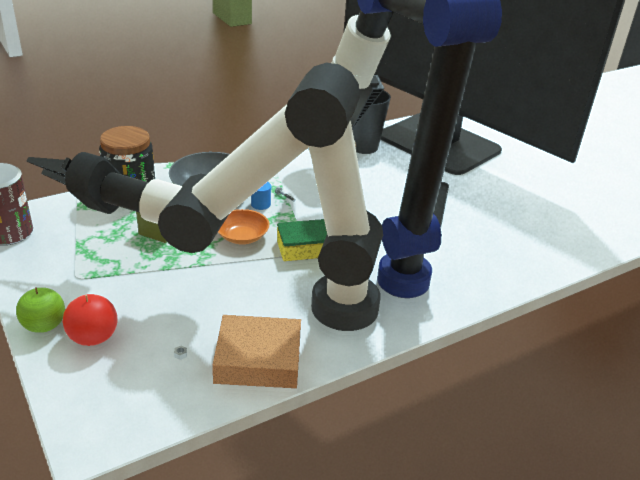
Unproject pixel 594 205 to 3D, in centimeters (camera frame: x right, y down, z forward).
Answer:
(50.8, -6.4, 130.5)

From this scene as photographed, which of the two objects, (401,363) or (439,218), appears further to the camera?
(439,218)

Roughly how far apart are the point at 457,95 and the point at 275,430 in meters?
1.24

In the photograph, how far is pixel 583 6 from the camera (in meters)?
1.14

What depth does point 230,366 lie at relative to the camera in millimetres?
877

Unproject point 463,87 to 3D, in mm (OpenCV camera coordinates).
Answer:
(175, -186, 859)

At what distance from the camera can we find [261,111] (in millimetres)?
3400

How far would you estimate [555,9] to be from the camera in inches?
46.20

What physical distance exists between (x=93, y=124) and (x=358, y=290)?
253.7 cm

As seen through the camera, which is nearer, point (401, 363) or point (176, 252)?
point (401, 363)

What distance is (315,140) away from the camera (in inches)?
32.86

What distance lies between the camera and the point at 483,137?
1.48 m

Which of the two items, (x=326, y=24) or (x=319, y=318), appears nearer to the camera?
(x=319, y=318)

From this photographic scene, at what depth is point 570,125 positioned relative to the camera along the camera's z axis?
1235mm

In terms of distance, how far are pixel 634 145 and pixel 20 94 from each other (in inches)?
113.33

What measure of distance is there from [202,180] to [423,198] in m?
0.30

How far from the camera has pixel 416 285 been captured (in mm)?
1039
